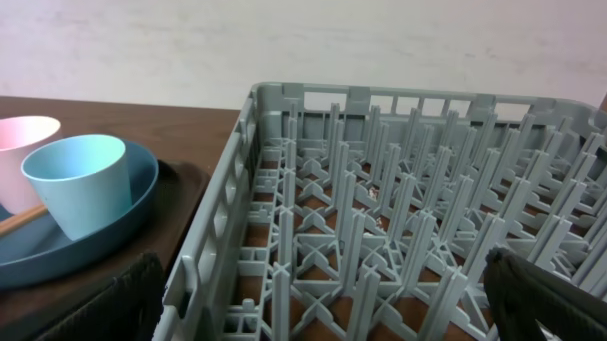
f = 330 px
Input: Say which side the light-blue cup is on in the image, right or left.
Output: left
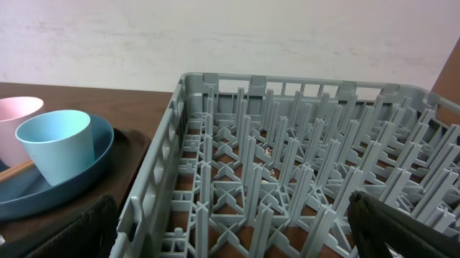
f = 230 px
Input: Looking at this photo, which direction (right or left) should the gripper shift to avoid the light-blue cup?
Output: right
